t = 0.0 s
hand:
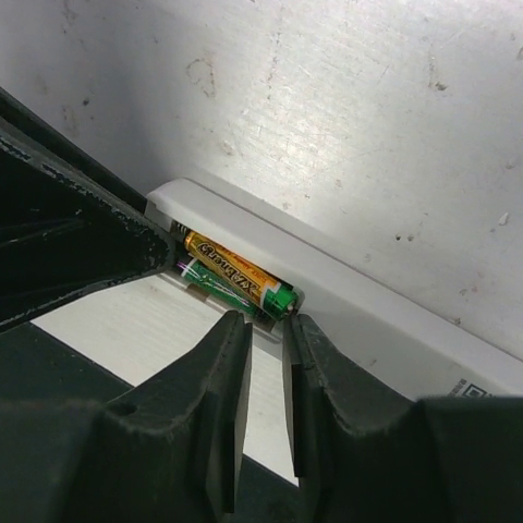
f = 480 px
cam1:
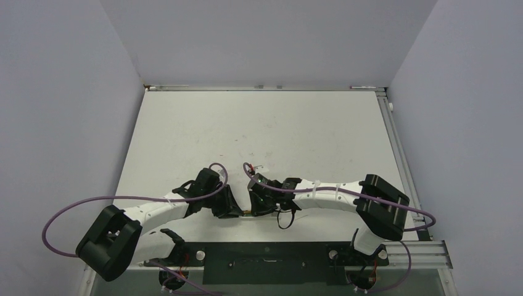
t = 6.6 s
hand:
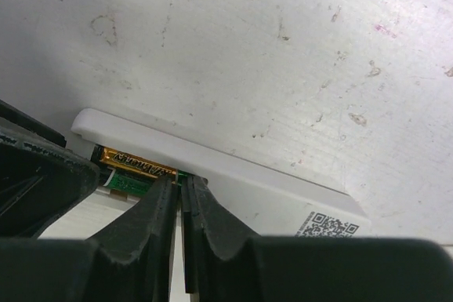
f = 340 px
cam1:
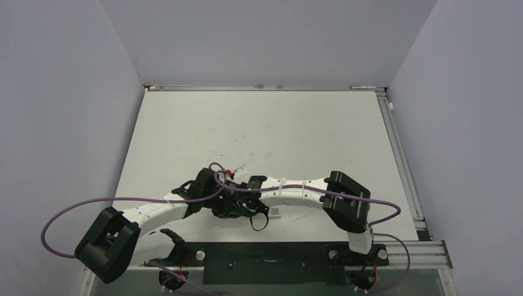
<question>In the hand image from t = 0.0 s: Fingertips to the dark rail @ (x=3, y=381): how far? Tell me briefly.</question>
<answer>The dark rail @ (x=3, y=381) is 18.9 cm away.</answer>
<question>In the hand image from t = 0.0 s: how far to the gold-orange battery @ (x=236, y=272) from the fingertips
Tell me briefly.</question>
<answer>I estimate 1.7 cm.</answer>
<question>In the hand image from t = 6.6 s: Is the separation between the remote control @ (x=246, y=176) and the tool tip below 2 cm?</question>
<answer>no</answer>
